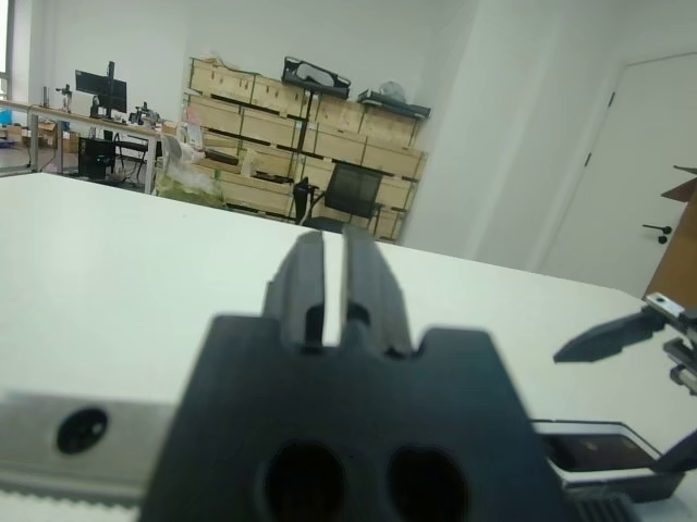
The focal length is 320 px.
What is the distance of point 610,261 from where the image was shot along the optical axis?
222.2cm

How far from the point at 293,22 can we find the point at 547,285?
346.7cm

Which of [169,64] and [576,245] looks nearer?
[576,245]

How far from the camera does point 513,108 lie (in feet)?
8.553

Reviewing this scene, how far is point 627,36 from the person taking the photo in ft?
7.706

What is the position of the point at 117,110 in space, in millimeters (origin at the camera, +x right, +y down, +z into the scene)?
(-2069, -1467, 3063)

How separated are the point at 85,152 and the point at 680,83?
4.833 m

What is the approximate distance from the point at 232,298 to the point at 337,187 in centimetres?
244.0

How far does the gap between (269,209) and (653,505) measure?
9.287ft

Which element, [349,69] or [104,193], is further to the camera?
[349,69]

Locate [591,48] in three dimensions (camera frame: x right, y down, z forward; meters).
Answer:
(2.050, -1.694, 2.456)

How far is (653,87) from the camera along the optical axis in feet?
6.906

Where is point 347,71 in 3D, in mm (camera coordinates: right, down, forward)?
(158, -1915, 3203)

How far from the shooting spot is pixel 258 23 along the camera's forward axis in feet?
10.175

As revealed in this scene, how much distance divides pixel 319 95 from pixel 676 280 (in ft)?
9.652

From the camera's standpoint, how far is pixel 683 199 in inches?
69.99

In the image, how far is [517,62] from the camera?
2.524m

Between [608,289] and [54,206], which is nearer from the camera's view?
[54,206]

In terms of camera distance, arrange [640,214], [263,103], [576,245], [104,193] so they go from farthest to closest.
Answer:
[263,103] > [576,245] > [640,214] > [104,193]

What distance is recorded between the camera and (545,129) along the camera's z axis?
262.3 centimetres

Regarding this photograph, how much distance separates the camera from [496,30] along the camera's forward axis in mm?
2478

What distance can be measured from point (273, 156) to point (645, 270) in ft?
9.599

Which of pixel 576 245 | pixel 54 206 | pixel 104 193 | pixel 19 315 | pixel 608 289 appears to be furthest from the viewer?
pixel 576 245
